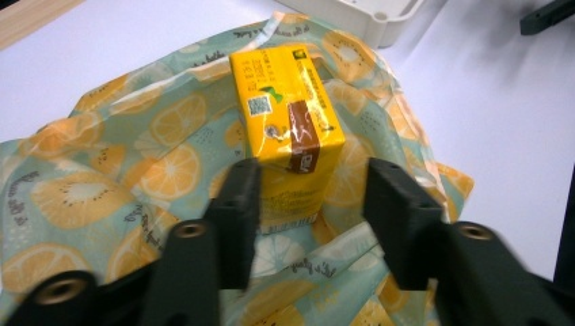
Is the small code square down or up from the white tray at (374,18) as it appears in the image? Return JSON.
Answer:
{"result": "down"}
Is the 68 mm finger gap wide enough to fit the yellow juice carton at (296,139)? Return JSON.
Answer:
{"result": true}
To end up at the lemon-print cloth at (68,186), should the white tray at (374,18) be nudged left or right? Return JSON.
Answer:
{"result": "left"}
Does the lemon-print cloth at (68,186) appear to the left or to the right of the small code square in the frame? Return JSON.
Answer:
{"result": "left"}
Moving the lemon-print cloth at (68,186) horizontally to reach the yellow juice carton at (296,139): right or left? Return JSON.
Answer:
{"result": "right"}
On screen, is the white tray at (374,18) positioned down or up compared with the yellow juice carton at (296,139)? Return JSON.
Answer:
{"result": "up"}
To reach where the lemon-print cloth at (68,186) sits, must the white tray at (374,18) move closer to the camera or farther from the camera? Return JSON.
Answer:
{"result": "closer"}
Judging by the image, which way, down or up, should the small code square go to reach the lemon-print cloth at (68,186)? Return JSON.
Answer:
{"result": "down"}
